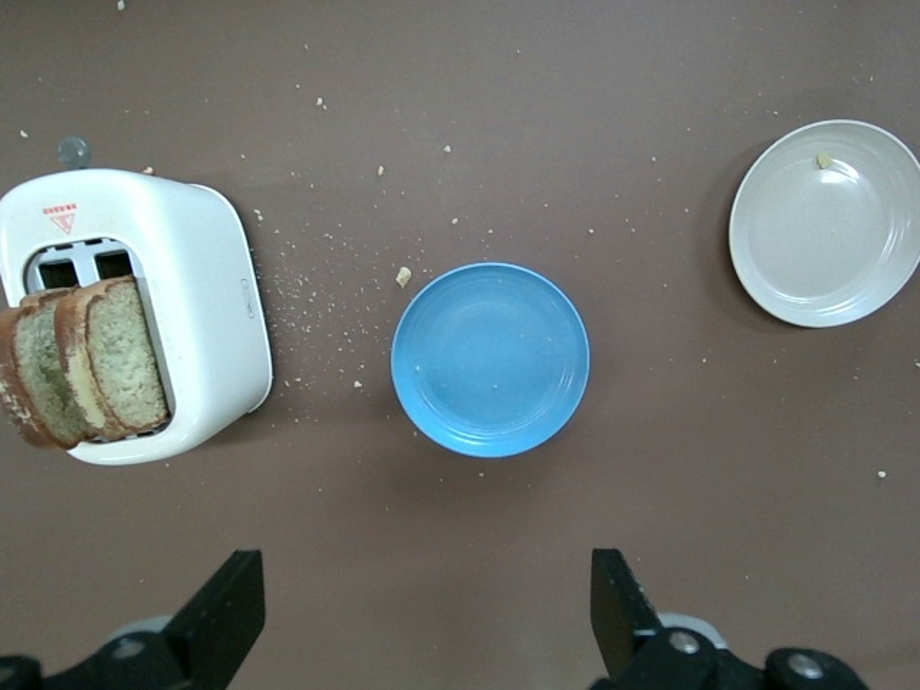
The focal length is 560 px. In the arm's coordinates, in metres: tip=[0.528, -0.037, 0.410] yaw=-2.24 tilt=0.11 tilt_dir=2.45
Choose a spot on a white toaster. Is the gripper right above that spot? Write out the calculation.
White toaster: pixel (78, 226)
Spot straight below the gripper: (455, 333)
Gap right in the picture ≈ -0.265 m
Gap up in the picture ≈ 0.108 m
Picture right, in the arm's axes = (cos(yaw), sin(yaw)) = (cos(-2.24), sin(-2.24)) = (-0.620, -0.784)
Picture up, in the arm's axes = (-sin(yaw), cos(yaw)) = (0.784, -0.620)
Move = gap right · picture right + gap up · picture up = -0.265 · (-0.620, -0.784) + 0.108 · (0.784, -0.620) = (0.249, 0.141) m
Target = tip + move = (0.528, -0.037) + (0.249, 0.141) = (0.777, 0.104) m
Length of the move = √(0.249² + 0.141²) = 0.286 m
Lined up (within 0.02 m)? 0.286 ≥ 0.02, so no
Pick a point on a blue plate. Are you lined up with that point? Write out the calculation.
Blue plate: pixel (490, 341)
Spot straight below the gripper: (455, 333)
Gap right in the picture ≈ 0.035 m
Gap up in the picture ≈ -0.009 m
Picture right, in the arm's axes = (cos(yaw), sin(yaw)) = (cos(-2.24), sin(-2.24)) = (-0.620, -0.784)
Picture up, in the arm's axes = (-sin(yaw), cos(yaw)) = (0.784, -0.620)
Move = gap right · picture right + gap up · picture up = 0.035 · (-0.620, -0.784) + (-0.009) · (0.784, -0.620) = (-0.029, -0.022) m
Target = tip + move = (0.528, -0.037) + (-0.029, -0.022) = (0.499, -0.059) m
Length of the move = √((-0.029)² + (-0.022)²) = 0.036 m
Lined up (within 0.02 m)? 0.036 ≥ 0.02, so no
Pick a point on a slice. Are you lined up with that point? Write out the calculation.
Slice: pixel (101, 324)
Spot straight below the gripper: (455, 333)
Gap right in the picture ≈ -0.226 m
Gap up in the picture ≈ 0.044 m
Picture right, in the arm's axes = (cos(yaw), sin(yaw)) = (cos(-2.24), sin(-2.24)) = (-0.620, -0.784)
Picture up, in the arm's axes = (-sin(yaw), cos(yaw)) = (0.784, -0.620)
Move = gap right · picture right + gap up · picture up = -0.226 · (-0.620, -0.784) + 0.044 · (0.784, -0.620) = (0.175, 0.150) m
Target = tip + move = (0.528, -0.037) + (0.175, 0.150) = (0.703, 0.113) m
Length of the move = √(0.175² + 0.150²) = 0.230 m
Lined up (within 0.02 m)? 0.230 ≥ 0.02, so no
